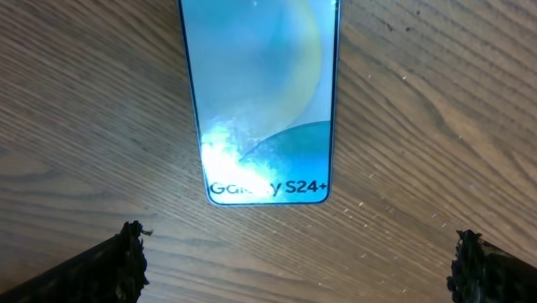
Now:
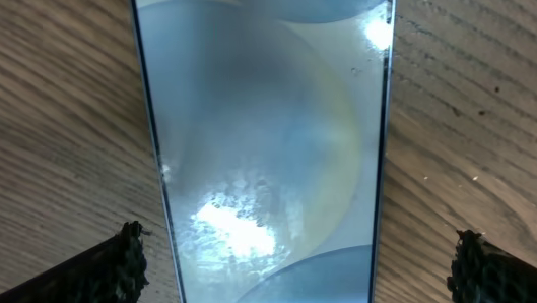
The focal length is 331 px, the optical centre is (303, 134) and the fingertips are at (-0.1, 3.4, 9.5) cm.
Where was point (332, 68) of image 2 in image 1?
out of view
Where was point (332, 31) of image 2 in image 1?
out of view
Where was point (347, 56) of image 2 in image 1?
out of view
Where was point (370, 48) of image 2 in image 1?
out of view
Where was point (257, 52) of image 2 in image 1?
out of view
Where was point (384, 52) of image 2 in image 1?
out of view
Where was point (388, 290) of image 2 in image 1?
[344, 160]
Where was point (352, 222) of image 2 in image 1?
[315, 104]
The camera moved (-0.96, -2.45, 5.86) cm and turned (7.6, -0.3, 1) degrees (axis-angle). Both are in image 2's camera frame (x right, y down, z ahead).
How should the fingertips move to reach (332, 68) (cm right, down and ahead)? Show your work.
Match in image 1: out of view, so can't triangulate
Estimated depth ≈ 10.1 cm
Right of the camera = (x - centre x) * depth / focal length = (332 - 303) * 10.1 / 331 = 0.9 cm
Down from the camera = (y - centre y) * depth / focal length = (68 - 134) * 10.1 / 331 = -2.0 cm
From the fingertips = (right, down, depth) - fingertips = (0.9, -2.0, 10.1) - (-0.1, 3.4, 9.5) = (1.0, -5.4, 0.6) cm
Between the fingers? no
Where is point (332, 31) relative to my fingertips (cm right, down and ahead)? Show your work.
Match in image 1: out of view, so can't triangulate
Estimated depth ≈ 9.7 cm
Right of the camera = (x - centre x) * depth / focal length = (332 - 303) * 9.7 / 331 = 0.8 cm
Down from the camera = (y - centre y) * depth / focal length = (31 - 134) * 9.7 / 331 = -3.0 cm
From the fingertips = (right, down, depth) - fingertips = (0.8, -3.0, 9.7) - (-0.1, 3.4, 9.5) = (0.9, -6.4, 0.2) cm
Between the fingers? no
